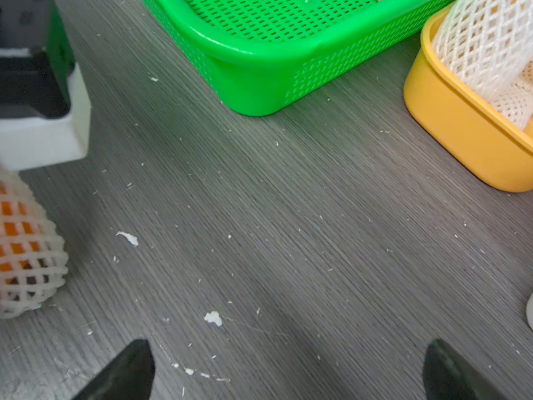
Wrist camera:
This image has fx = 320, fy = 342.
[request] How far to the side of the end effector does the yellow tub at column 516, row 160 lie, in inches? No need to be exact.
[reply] That's 6 in right.
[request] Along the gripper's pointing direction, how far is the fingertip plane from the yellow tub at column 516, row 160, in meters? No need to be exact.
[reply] Roughly 0.15 m.
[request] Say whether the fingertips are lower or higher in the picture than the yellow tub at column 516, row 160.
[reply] In the picture, the fingertips appear lower than the yellow tub at column 516, row 160.
